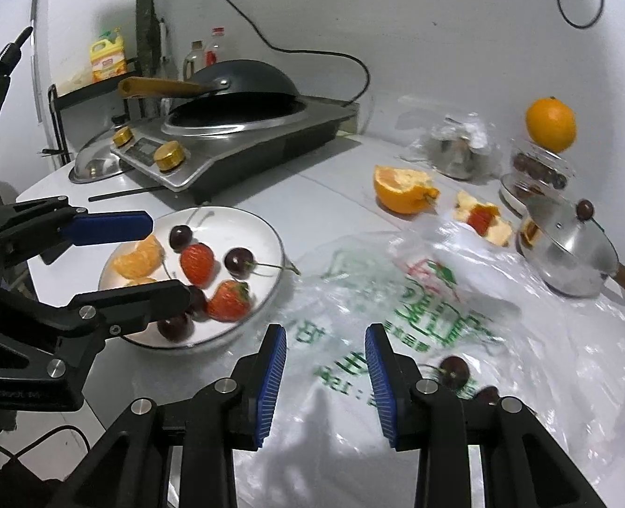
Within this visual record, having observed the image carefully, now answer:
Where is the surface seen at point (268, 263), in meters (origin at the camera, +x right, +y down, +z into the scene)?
(-0.041, 0.008, 0.266)

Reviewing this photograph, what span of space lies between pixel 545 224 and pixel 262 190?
390 mm

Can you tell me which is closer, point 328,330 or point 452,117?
point 328,330

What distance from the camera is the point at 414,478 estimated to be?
0.139 meters

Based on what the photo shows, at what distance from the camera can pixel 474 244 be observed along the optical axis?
17.8 cm

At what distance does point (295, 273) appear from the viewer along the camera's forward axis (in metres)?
0.264

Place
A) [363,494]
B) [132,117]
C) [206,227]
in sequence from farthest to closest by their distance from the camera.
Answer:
1. [132,117]
2. [206,227]
3. [363,494]

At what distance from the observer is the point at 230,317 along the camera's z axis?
0.218 meters

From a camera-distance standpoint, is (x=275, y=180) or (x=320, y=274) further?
(x=275, y=180)

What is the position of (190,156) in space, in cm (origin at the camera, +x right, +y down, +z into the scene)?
(-15.6, -12.2, 32.6)

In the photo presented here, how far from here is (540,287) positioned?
0.151 meters

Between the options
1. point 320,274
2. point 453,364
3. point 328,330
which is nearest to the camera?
point 453,364

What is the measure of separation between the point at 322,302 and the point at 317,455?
0.430 ft

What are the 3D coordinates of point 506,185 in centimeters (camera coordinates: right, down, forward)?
(34.9, -12.6, 42.5)

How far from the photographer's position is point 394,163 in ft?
1.692

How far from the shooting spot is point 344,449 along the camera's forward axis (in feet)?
0.523

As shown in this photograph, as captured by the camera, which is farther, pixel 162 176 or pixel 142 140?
pixel 142 140

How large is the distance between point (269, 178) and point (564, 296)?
0.466 m

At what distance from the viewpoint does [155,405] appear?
6.7cm

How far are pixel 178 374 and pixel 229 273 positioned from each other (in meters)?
0.107

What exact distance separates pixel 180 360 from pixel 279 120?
1.167 feet

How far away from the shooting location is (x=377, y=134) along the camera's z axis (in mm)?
629

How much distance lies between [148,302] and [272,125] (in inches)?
14.29
